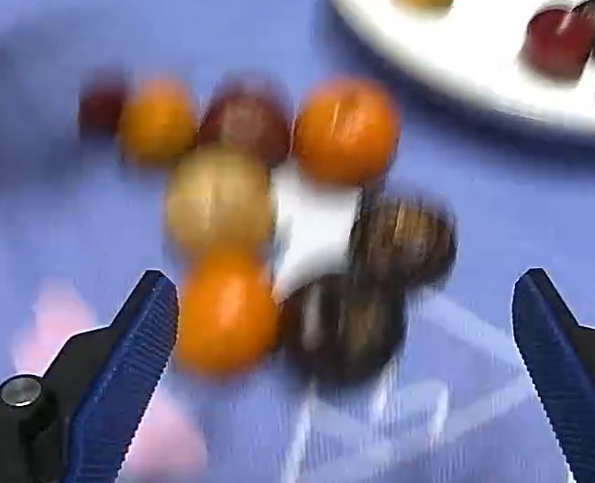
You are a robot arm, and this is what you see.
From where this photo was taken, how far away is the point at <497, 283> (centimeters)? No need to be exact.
Depth: 21 centimeters.
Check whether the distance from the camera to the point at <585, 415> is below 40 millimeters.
No
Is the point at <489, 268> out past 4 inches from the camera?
Yes
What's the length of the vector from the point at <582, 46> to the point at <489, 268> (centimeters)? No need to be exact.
Just about 13 centimeters.
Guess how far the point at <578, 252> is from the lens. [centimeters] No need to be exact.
Its depth is about 21 centimeters.
